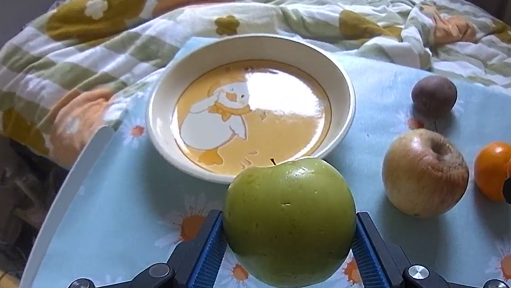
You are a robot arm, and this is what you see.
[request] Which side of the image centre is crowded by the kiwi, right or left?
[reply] Right.
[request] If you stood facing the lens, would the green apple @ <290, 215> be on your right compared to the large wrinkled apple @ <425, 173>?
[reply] Yes.
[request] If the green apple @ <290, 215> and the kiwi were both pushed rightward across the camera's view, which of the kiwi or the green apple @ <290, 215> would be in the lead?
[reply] The kiwi.
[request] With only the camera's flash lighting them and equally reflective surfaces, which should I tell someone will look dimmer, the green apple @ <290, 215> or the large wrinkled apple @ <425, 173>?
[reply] The large wrinkled apple.
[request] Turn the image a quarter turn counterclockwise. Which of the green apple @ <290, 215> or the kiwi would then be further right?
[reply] The green apple.
